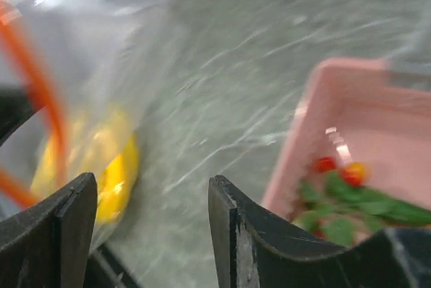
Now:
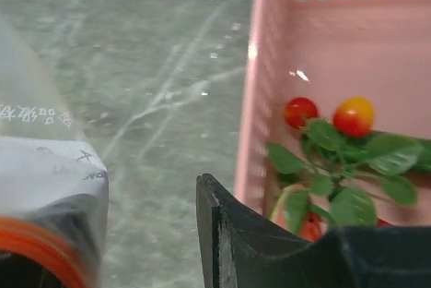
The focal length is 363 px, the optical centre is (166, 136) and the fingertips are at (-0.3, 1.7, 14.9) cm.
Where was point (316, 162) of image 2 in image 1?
[328, 198]
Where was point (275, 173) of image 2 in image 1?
[303, 200]
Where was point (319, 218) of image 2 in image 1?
[321, 234]
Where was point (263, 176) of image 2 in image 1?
[293, 200]
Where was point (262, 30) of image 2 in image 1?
[310, 111]
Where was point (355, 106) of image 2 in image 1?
[355, 168]
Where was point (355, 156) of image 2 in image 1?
[350, 199]
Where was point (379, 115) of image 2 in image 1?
[372, 177]
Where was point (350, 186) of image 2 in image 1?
[344, 217]
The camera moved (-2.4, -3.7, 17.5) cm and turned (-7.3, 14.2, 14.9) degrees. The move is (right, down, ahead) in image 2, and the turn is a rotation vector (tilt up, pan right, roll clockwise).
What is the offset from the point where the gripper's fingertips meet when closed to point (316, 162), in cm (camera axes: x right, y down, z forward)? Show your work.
In image 1: (328, 198)
Lens distortion: small
Without the rotation = (328, 198) rotated by (7.3, -14.2, -14.9) degrees = (233, 120)
Disparity in x = 233 - 316 = -83 px
Pixels from centre = 233 - 166 = 67 px
Depth = (focal length × move right - pixels from centre × move ahead) / disparity = (363 × (-2.4) - 67 × 17.5) / (-83) = (-871.2 - 1172.5) / (-83) = -2043.7 / (-83) = 24.6 cm
Right of the camera = (x - centre x) × depth / focal length = (316 - 166) × 24.6 / 363 = 10.2 cm
Down from the camera = (y - centre y) × depth / focal length = (162 - 136) × 24.6 / 363 = 1.8 cm
Offset = (right, down, depth) - fingertips = (10.2, 1.8, 24.6) - (-0.3, 1.7, 14.9) = (10.5, 0.1, 9.7) cm
Between the fingers? no
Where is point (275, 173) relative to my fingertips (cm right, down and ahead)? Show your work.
In image 1: (303, 200)
Lens distortion: small
Without the rotation = (303, 200) rotated by (7.3, -14.2, -14.9) degrees = (212, 127)
Disparity in x = 212 - 275 = -63 px
Pixels from centre = 212 - 166 = 46 px
Depth = (focal length × move right - pixels from centre × move ahead) / disparity = (363 × (-2.4) - 46 × 17.5) / (-63) = (-871.2 - 805) / (-63) = -1676.2 / (-63) = 26.6 cm
Right of the camera = (x - centre x) × depth / focal length = (275 - 166) × 26.6 / 363 = 8.0 cm
Down from the camera = (y - centre y) × depth / focal length = (173 - 136) × 26.6 / 363 = 2.7 cm
Offset = (right, down, depth) - fingertips = (8.0, 2.7, 26.6) - (-0.3, 1.7, 14.9) = (8.3, 1.0, 11.7) cm
Between the fingers? no
